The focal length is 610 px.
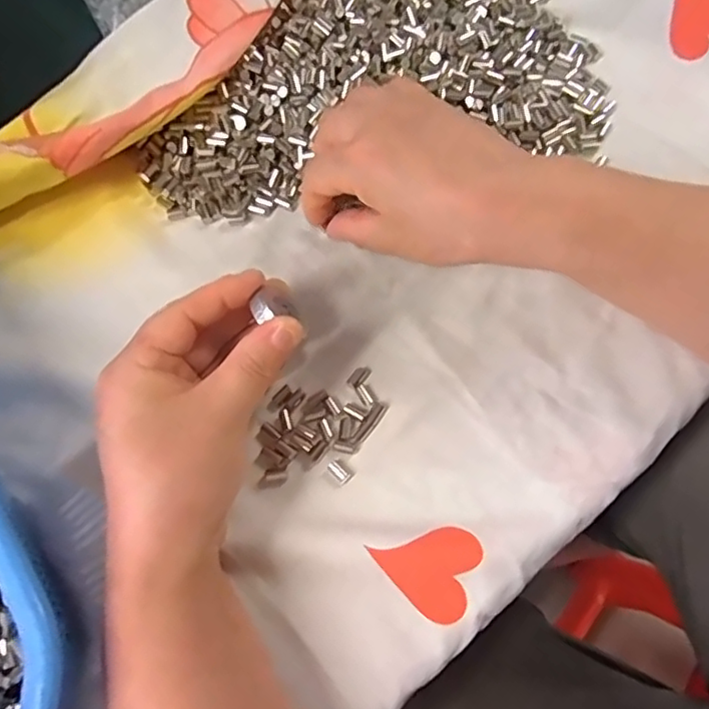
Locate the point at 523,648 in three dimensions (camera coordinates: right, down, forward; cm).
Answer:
(11.2, 19.6, 40.5)

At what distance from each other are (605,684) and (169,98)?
1.494 ft

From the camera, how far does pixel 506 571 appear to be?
27.0cm

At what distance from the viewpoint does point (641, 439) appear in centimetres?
29.2

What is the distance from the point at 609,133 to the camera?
0.351 m

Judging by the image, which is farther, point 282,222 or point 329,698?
point 282,222

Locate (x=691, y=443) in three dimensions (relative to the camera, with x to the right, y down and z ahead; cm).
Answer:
(24.7, 6.5, 44.6)

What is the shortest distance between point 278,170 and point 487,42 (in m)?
0.147

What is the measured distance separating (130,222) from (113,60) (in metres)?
0.097

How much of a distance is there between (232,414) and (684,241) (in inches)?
7.78

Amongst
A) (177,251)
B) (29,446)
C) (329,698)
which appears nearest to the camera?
(329,698)

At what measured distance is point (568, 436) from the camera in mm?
295

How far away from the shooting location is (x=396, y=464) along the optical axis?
0.292 meters

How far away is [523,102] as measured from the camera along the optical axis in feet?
1.152

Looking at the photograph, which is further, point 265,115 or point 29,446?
point 265,115

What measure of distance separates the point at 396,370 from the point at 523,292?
8.2 centimetres

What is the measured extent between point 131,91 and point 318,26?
0.117m

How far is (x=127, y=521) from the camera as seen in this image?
0.745ft

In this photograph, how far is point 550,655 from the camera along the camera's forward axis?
40.9cm

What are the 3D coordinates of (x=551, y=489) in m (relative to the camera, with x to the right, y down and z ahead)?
(0.092, 0.063, 0.285)

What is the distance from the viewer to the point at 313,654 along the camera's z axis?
26.7 centimetres

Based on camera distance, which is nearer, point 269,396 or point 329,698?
point 329,698

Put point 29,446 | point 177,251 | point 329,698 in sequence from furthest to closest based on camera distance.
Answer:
point 177,251, point 29,446, point 329,698
